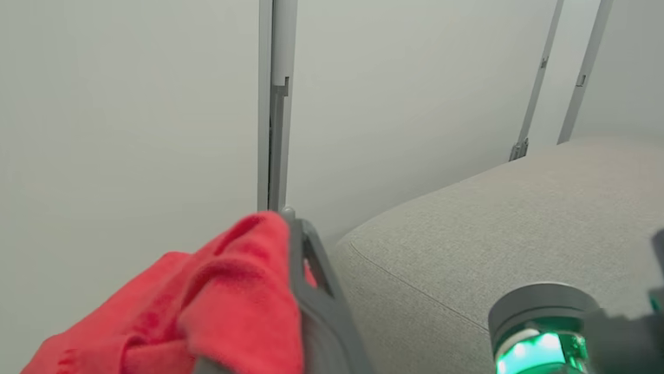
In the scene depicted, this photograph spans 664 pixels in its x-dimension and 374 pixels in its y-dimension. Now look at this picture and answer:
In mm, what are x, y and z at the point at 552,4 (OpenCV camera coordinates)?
(674, -557, 1368)

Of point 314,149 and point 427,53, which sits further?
point 427,53

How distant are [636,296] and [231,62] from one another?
23.70 inches

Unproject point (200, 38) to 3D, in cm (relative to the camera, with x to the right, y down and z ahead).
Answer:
(-19.1, -21.6, 61.2)

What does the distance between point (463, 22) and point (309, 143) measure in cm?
52.3

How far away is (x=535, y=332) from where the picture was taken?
0.151 m

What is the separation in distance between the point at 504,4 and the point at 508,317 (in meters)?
1.193

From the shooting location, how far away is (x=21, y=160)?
488mm

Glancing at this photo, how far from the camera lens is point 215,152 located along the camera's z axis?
0.694m

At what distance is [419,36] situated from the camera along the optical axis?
3.186 feet

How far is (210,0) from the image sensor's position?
1.982 feet

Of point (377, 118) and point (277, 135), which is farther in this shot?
point (377, 118)

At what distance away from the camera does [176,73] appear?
0.600m

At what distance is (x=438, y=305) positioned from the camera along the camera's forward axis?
0.476m

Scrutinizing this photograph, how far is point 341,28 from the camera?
798 millimetres

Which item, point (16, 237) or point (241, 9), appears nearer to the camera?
point (16, 237)

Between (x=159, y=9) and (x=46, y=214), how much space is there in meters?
0.314

